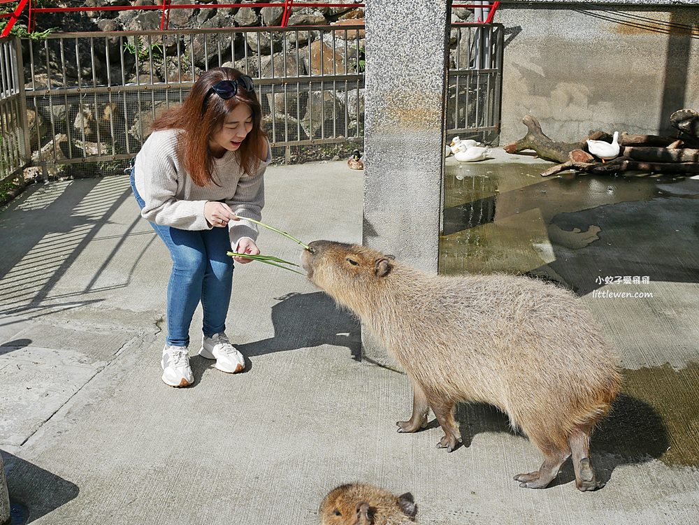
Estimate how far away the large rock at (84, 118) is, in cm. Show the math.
Edge pixels: (84, 103), (84, 136)
True size: about 32.1 cm
Apparent size = 136 - 103 = 33 px
Focal length: about 760 px
Depth = focal length * true size / apparent size = 760 * 32.1 / 33 = 739.3 cm
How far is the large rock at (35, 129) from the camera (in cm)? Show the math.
Edge pixels: (29, 108), (34, 150)
True size: about 39.6 cm
Apparent size = sqrt((34 - 29)^2 + (150 - 108)^2) = 42 px
Depth = focal length * true size / apparent size = 760 * 39.6 / 42 = 716.6 cm
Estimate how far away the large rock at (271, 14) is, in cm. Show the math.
Edge pixels: (260, 13), (283, 13)
True size: about 31.5 cm
Apparent size = 283 - 260 = 23 px
Depth = focal length * true size / apparent size = 760 * 31.5 / 23 = 1040.9 cm
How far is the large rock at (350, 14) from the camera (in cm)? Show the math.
Edge pixels: (338, 17), (364, 15)
True size: about 37.1 cm
Apparent size = sqrt((364 - 338)^2 + (17 - 15)^2) = 26 px
Depth = focal length * true size / apparent size = 760 * 37.1 / 26 = 1084.5 cm
